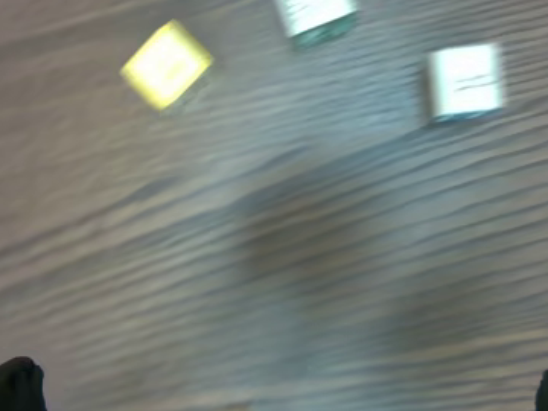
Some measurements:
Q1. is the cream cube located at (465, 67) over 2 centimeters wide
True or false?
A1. True.

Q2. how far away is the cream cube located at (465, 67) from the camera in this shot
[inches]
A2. 9.0 inches, roughly.

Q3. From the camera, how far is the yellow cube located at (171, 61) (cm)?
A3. 23.6 centimeters, roughly.

